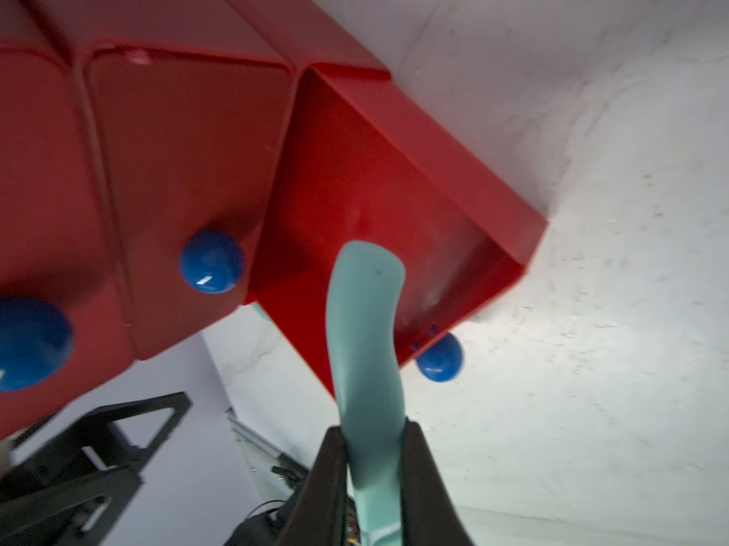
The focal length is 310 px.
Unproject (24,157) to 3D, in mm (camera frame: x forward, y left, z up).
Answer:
(86, 95, 30)

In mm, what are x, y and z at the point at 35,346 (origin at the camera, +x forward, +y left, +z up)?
(110, 115, -24)

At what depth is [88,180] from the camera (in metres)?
0.102

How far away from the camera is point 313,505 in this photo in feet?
0.214

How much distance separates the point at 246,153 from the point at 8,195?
0.252ft

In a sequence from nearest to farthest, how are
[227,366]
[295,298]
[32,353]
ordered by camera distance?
[32,353] < [295,298] < [227,366]

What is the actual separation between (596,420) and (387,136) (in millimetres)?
194

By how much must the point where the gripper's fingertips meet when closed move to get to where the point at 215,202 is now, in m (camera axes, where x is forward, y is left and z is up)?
(0.053, 0.074, 0.081)

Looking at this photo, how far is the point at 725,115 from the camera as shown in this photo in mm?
110

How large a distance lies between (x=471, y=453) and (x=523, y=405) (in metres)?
0.076

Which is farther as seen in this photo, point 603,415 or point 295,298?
point 295,298

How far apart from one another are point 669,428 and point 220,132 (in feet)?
0.836

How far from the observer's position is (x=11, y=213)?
0.308 feet

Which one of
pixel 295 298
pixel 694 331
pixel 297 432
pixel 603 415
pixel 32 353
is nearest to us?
pixel 32 353

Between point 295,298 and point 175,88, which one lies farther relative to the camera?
point 295,298

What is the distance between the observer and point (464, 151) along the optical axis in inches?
6.54

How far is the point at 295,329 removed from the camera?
259 millimetres

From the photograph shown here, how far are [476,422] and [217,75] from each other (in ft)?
0.855

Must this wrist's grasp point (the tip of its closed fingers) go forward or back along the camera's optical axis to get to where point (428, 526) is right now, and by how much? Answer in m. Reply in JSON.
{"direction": "back", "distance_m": 0.037}

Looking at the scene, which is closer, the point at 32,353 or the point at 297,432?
the point at 32,353

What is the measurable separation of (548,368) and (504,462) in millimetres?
96

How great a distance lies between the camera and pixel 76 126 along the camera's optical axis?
0.090 m

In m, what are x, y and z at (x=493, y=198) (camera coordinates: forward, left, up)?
(0.143, -0.061, 0.033)

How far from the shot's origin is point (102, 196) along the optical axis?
0.109 meters

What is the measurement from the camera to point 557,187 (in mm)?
151

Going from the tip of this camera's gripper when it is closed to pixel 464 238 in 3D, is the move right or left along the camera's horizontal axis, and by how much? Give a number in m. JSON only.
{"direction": "right", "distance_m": 0.061}

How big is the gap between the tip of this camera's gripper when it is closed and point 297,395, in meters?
0.369
